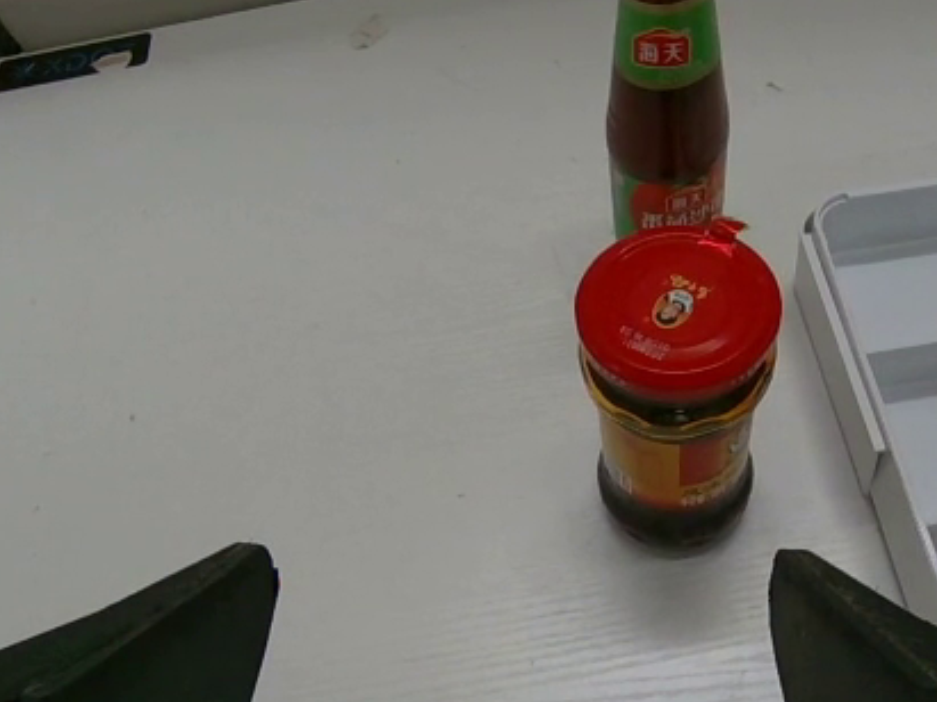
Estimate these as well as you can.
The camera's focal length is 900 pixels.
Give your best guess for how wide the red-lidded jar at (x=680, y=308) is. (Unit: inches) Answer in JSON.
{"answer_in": 2.3}
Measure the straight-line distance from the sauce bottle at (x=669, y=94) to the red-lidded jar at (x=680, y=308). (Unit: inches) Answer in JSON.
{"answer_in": 4.5}
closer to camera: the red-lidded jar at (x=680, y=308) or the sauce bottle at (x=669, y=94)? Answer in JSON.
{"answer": "red-lidded jar"}
